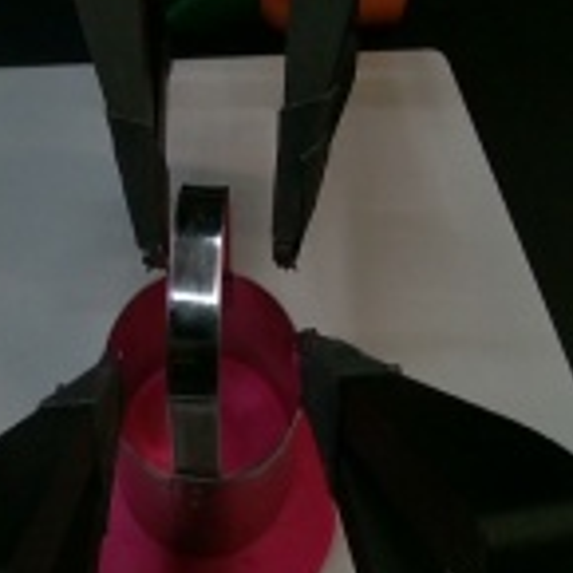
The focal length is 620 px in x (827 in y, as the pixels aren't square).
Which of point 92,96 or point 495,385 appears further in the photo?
point 92,96

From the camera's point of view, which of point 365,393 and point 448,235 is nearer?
point 365,393

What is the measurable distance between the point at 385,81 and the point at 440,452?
0.791ft

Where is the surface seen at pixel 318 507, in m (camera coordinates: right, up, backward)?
(0.008, -0.046, -0.174)

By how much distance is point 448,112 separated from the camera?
11.95 inches

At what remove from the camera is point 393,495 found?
0.338 feet

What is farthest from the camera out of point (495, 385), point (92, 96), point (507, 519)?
point (92, 96)

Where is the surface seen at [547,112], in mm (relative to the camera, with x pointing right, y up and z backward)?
(122, 62, -309)

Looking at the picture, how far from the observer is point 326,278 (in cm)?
24.2

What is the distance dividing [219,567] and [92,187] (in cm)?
14.6

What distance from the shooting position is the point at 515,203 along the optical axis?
0.273 m

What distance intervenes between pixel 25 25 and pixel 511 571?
33.6 cm

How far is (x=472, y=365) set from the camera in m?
0.225

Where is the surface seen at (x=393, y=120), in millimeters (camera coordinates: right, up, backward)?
(49, 58, -298)

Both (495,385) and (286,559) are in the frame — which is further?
(495,385)

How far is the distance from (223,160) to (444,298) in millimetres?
104

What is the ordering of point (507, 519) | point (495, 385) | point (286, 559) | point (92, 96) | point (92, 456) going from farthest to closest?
point (92, 96)
point (495, 385)
point (286, 559)
point (92, 456)
point (507, 519)

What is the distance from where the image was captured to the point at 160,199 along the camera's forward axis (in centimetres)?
17.4

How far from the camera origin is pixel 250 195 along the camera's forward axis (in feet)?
0.864

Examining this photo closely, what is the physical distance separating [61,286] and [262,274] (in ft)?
0.255

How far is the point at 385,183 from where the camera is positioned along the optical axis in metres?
0.274

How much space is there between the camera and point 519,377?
0.735 feet

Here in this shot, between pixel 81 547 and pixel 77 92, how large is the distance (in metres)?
0.226
